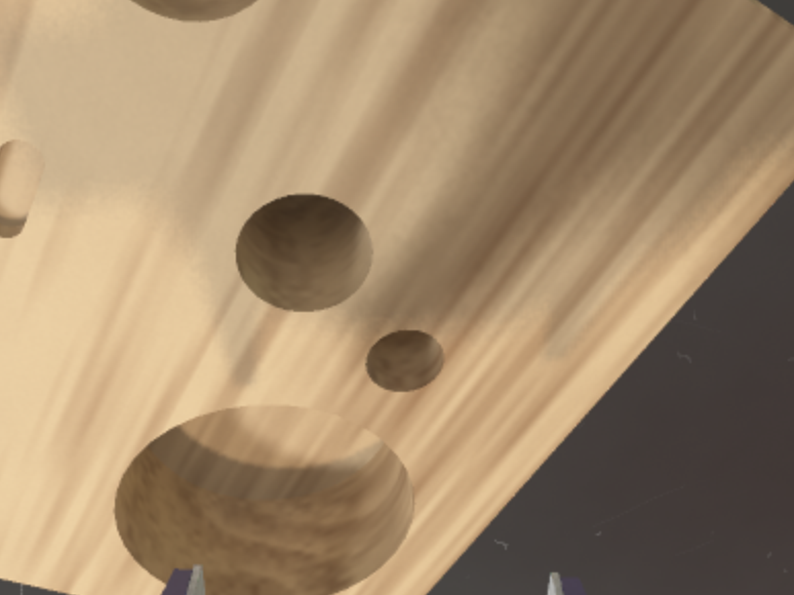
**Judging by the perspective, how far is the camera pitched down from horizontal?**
roughly 55°

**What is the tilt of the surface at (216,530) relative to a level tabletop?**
roughly 90°

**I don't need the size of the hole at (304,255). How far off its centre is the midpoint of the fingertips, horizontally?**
roughly 0.03 m

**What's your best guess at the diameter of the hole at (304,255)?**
roughly 0.02 m

